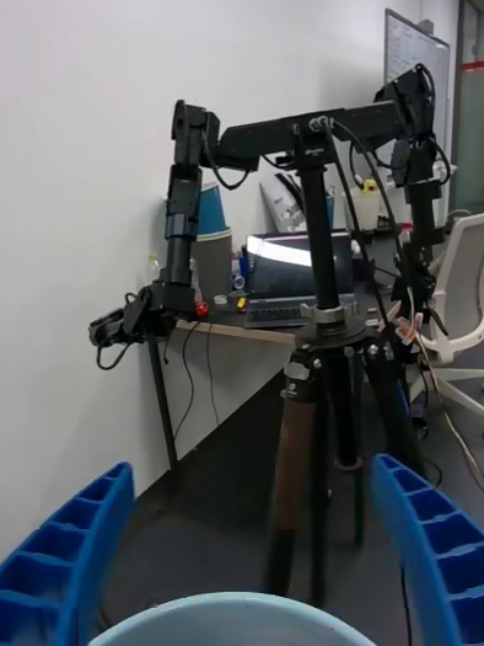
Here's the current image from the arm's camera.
Of pixel (332, 626) and pixel (442, 474), the one in front from the camera's view is pixel (332, 626).
The range from the camera to pixel (334, 54) is 2.80 metres.
Relative to the camera, pixel (441, 448) sits at a depth of 1.98 metres.
The distance between the lens and pixel (313, 179) is 0.61 metres.
